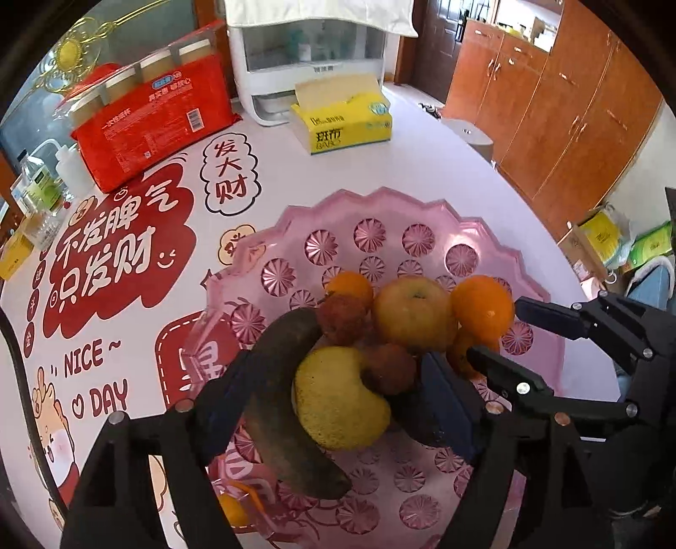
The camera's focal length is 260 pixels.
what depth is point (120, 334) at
About 20.7 cm from the camera.
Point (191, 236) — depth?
It's roughly 26.7 cm from the lens.
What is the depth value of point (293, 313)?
It's 17.7 cm away.
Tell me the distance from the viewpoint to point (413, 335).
16.0 cm, roughly.
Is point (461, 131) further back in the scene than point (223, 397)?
yes
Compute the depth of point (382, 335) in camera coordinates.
Its depth is about 17.1 cm.
